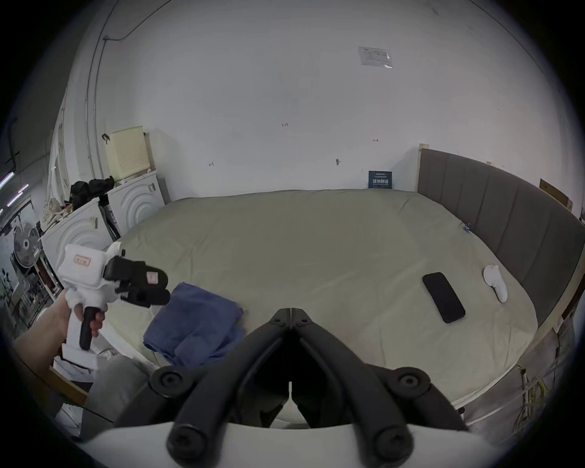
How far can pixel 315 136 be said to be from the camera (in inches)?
41.39

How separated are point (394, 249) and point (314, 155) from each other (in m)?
0.88

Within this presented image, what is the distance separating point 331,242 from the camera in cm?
57.2

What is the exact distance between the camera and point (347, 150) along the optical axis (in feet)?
3.48

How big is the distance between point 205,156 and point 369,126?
1.27 meters

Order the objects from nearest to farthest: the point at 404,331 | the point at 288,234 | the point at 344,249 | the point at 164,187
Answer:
1. the point at 404,331
2. the point at 344,249
3. the point at 288,234
4. the point at 164,187

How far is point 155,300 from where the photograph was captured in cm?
21.9

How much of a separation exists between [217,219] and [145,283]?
0.67 meters

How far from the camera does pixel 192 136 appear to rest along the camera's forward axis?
1145 mm

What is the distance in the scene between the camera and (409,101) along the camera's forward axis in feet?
2.56

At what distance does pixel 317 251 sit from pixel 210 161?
1.22 metres

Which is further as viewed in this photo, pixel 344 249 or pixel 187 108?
pixel 187 108

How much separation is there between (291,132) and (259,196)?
0.50 m

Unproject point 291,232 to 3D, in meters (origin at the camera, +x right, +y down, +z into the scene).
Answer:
(-0.003, -0.006, 0.653)

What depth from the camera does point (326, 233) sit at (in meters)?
0.62

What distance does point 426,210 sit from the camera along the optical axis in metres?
0.68

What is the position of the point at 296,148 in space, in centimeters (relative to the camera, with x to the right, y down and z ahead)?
(2.6, -59.5, 111.2)

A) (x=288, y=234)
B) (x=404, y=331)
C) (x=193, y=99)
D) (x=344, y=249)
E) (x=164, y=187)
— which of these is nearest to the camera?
(x=404, y=331)

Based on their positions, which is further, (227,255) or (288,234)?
(288,234)

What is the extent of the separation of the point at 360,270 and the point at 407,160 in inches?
41.78

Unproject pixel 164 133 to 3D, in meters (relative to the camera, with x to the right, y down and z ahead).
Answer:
(-1.194, -0.939, 1.146)

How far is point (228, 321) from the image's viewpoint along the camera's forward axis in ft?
1.01

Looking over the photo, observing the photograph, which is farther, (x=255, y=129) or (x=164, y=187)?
(x=164, y=187)
